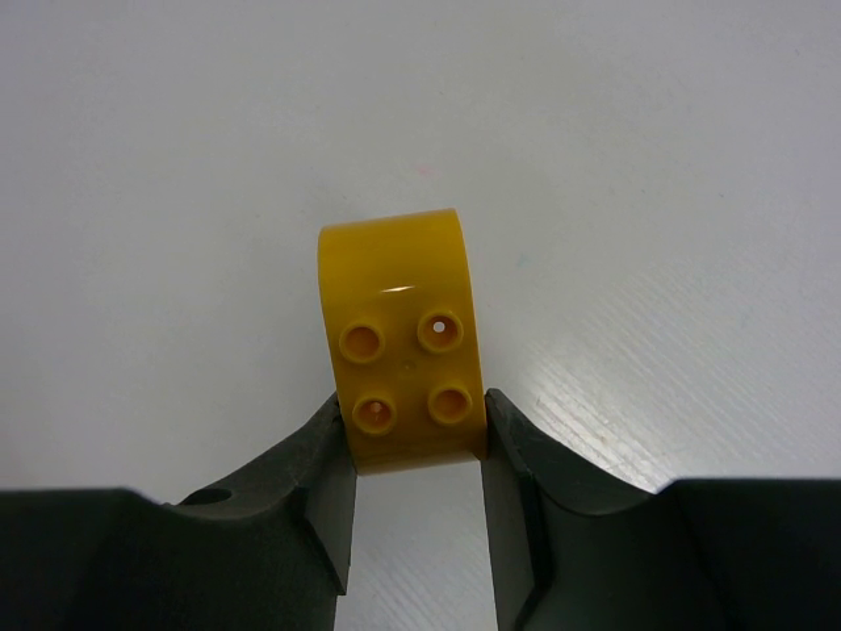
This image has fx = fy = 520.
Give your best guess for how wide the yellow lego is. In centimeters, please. 3 cm
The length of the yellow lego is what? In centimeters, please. 6 cm
